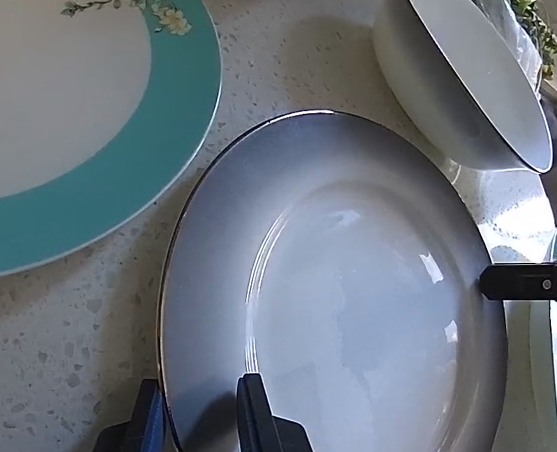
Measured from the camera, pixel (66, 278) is 10.8 centimeters away.
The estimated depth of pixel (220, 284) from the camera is 12.2 centimeters.
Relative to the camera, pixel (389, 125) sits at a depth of 21.7 centimeters.
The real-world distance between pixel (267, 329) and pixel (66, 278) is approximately 6.4 centimeters.
